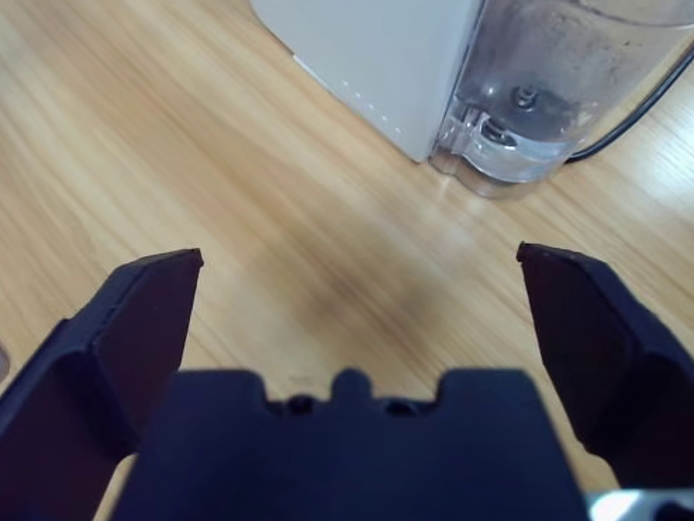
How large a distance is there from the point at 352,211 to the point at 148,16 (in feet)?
0.721

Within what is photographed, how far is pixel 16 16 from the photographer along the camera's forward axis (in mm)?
320

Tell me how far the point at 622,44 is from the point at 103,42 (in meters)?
0.333

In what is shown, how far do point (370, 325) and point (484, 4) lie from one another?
0.169 m

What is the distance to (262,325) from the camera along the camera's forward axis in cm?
25.3

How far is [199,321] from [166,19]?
231mm

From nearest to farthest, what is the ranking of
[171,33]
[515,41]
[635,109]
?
[515,41] → [635,109] → [171,33]

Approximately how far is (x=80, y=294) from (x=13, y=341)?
47 millimetres

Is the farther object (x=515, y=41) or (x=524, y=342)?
(x=524, y=342)

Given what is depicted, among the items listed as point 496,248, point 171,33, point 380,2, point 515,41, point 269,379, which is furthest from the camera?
point 171,33

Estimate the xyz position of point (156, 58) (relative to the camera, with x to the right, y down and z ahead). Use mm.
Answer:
(-138, -146, 307)

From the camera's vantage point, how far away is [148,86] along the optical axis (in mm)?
300

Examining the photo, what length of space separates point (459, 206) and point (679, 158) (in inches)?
6.12

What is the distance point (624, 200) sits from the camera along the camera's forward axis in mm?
273

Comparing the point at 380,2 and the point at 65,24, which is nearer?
the point at 380,2

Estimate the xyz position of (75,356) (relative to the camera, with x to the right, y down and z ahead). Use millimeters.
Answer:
(-47, 17, 72)

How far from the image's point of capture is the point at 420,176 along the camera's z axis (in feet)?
0.917

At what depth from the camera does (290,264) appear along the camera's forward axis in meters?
0.263

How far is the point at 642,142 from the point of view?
0.934ft

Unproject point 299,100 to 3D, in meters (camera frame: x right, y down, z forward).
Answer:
(-0.033, -0.112, 0.296)

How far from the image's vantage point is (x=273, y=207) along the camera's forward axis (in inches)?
10.77

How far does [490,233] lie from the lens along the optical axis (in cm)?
26.8

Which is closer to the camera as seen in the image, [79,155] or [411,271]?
[411,271]
